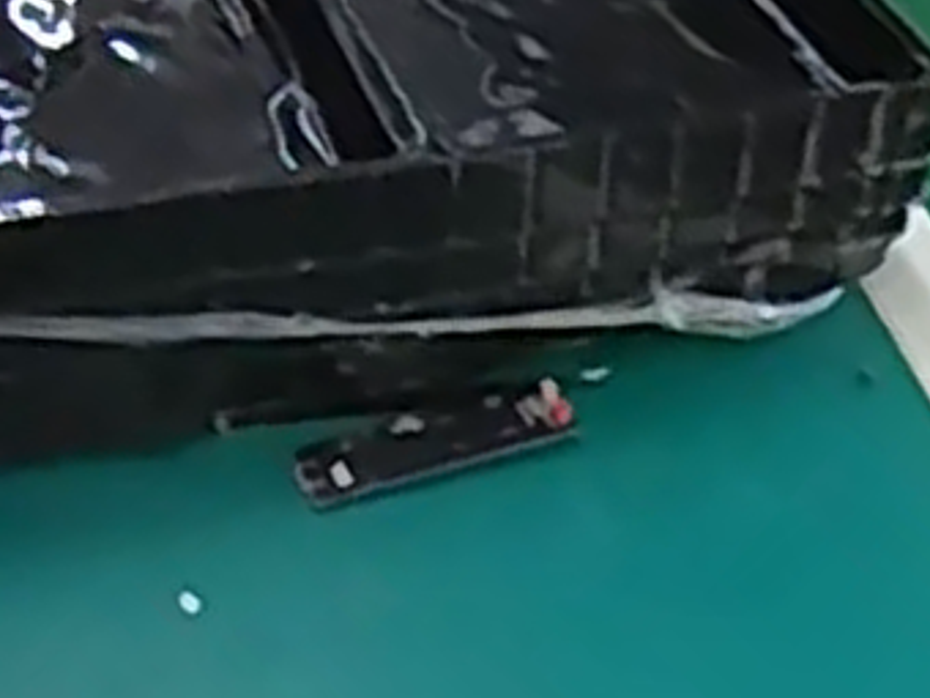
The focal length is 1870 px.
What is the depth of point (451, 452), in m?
0.593
